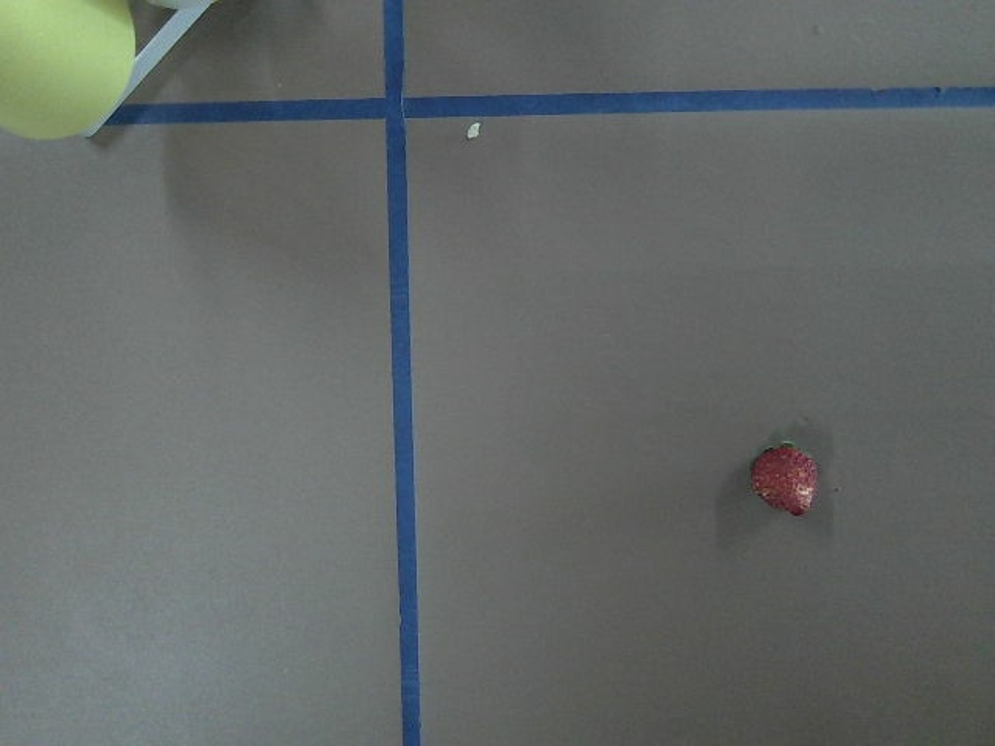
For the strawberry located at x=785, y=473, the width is 0.031 meters.
